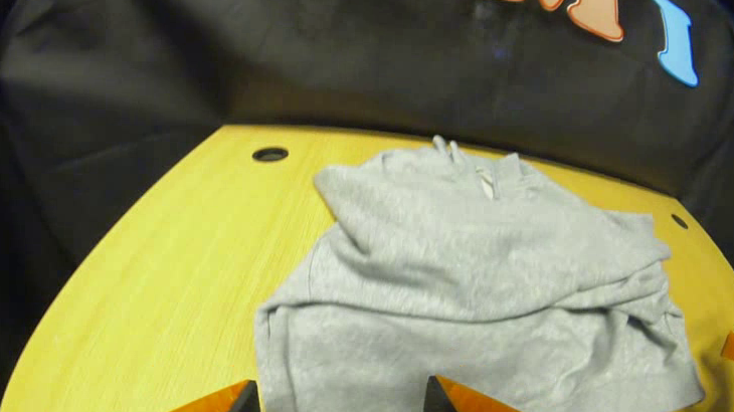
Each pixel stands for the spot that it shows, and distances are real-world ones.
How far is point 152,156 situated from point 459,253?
551mm

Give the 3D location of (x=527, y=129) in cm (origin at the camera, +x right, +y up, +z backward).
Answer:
(29.3, 16.9, -52.7)

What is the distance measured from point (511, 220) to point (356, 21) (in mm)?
376

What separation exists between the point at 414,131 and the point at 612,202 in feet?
1.31

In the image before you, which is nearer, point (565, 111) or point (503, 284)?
point (503, 284)

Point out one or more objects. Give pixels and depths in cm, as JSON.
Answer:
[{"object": "light grey sweatshirt", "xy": [468, 305], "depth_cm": 22.1}, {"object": "yellow wooden table", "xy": [157, 287], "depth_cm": 22.4}]

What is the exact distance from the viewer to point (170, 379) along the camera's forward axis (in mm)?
157

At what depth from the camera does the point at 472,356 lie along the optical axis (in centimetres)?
19.6

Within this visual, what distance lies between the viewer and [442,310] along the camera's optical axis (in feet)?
0.73

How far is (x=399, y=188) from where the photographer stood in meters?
0.30

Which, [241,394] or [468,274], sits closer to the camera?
[241,394]

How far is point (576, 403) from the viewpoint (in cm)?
15.7

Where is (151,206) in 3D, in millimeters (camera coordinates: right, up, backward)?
(-255, 9, -322)

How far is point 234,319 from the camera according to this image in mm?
211

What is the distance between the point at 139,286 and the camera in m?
0.22

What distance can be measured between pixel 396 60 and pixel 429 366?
46.1cm

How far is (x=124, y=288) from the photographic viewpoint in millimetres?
215

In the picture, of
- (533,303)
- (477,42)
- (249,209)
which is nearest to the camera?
(533,303)
